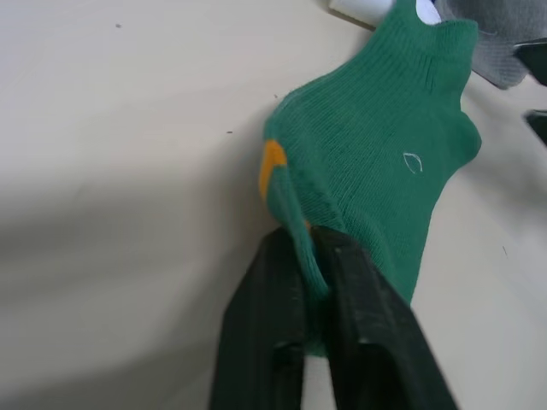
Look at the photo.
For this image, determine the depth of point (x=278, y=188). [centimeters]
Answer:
8.7
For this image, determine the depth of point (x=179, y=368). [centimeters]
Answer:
7.3
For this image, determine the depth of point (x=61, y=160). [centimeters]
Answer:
7.6
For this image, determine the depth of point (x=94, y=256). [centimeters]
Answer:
7.3
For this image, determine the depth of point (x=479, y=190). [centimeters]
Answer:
18.6
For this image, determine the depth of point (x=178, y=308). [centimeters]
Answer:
7.7
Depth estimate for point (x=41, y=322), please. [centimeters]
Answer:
6.4
